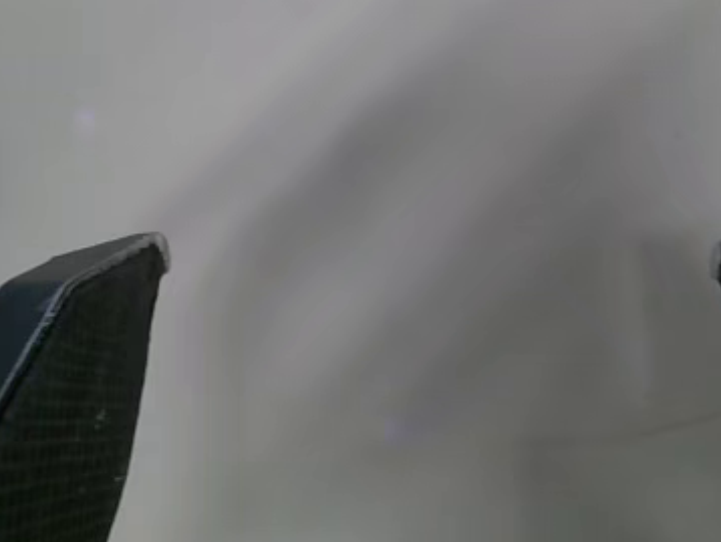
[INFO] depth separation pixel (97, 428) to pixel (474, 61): 7.9 cm
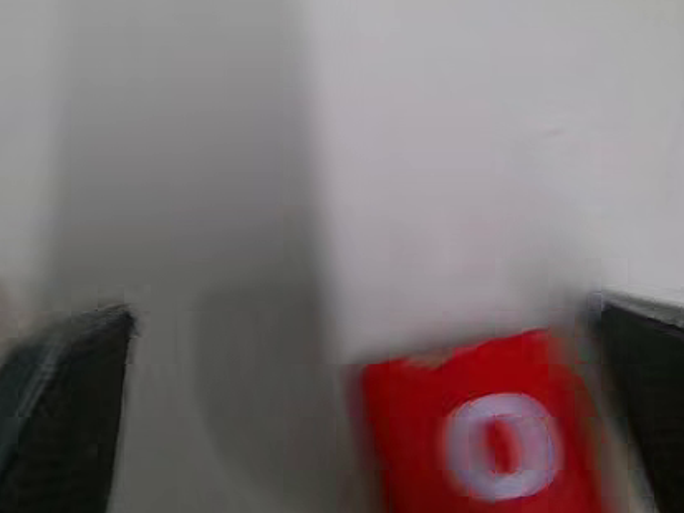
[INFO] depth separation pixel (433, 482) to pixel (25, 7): 4.1 cm
